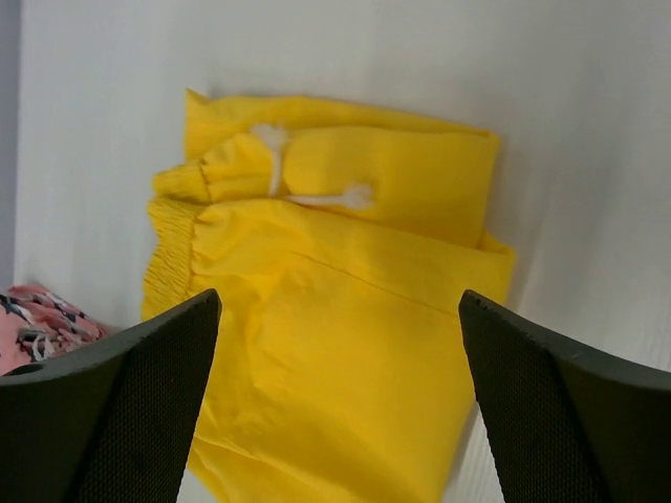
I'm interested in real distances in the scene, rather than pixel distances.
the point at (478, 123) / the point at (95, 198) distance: 40.4 cm
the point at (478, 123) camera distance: 24.0 cm
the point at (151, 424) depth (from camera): 9.6 cm
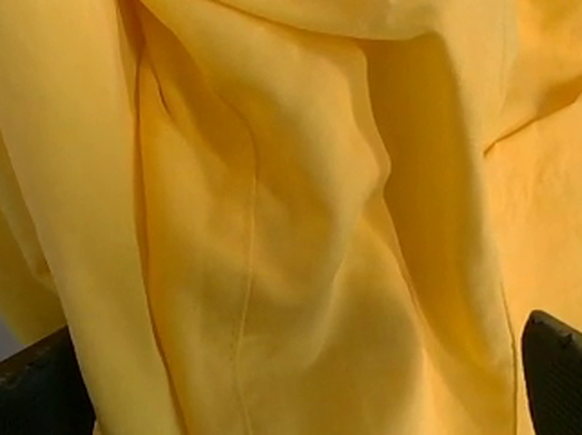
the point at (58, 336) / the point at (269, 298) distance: 4.0 cm
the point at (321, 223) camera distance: 14.0 cm
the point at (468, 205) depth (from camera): 15.2 cm
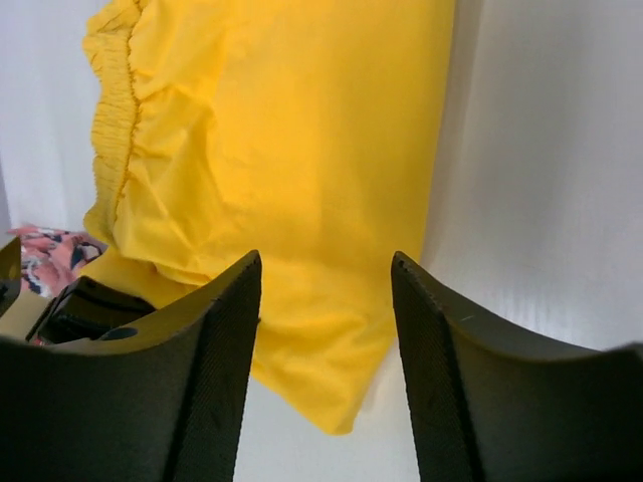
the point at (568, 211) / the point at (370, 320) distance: 12.1 cm
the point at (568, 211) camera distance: 18.6 cm
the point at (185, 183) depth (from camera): 27.7 cm
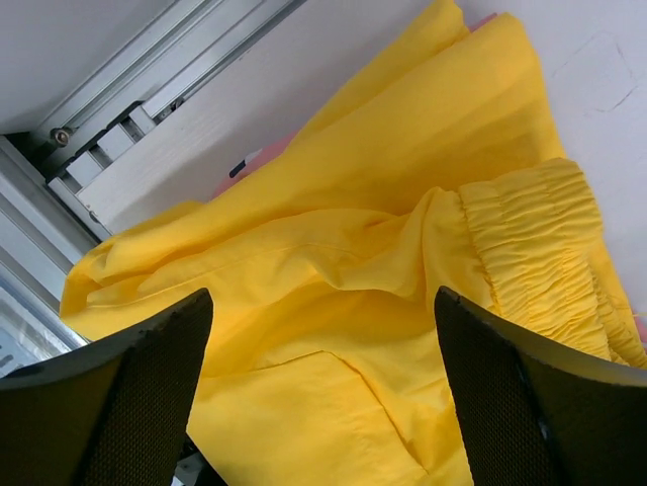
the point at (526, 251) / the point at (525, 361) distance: 9.8 cm
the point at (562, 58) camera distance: 22.3 cm
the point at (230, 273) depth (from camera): 19.8 cm
